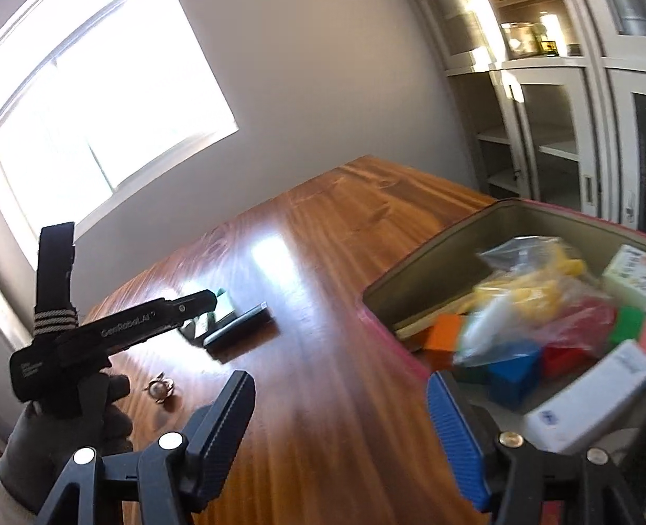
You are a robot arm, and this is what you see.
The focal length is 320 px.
Question: quick q: point [205, 214] under 80 cm from the cam?
Answer: no

Question: How far into the scene is point [271, 120], counting from the camera (centimeters)? Just the number.
Answer: 126.4

Question: Has point [493, 408] got more than 10 cm of space between it and the camera?
Answer: yes

Question: distance from camera to point [95, 294] (centimeters)? Just the number.
Answer: 137.8

Question: Estimate the true distance between point [271, 120] and point [467, 345]. Give it in centimeters. Just the number.
Answer: 131.8

Question: Estimate the true distance between point [205, 214] and point [95, 294]. Give it in centimeters. Just the number.
Answer: 76.5

Question: Estimate the camera's range to point [467, 345]. Give it in centimeters. Just the number.
Answer: 15.7

